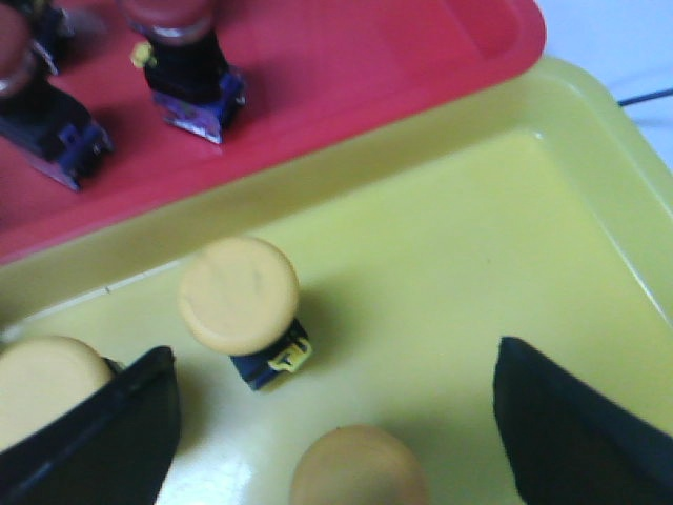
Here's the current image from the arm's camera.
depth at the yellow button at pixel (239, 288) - 0.163 metres
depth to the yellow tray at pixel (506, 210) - 0.257 metres
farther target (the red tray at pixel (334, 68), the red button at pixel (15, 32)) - The red tray
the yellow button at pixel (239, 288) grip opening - 0.037 metres
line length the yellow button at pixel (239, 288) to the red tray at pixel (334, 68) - 0.172 metres
